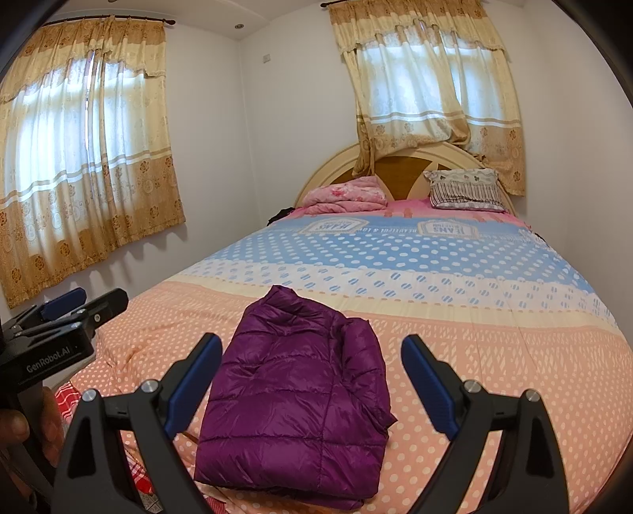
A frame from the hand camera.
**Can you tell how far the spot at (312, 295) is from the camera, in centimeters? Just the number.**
61.7

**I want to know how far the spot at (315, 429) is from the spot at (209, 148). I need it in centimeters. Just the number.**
221.3

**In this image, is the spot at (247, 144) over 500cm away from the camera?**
No

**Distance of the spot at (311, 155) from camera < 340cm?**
Yes

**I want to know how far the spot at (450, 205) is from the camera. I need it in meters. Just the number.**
1.352

